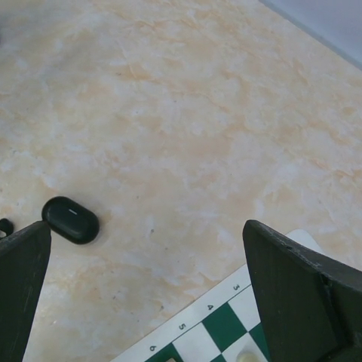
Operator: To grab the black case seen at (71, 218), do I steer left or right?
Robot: left
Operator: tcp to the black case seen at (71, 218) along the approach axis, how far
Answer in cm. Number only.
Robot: 11.7
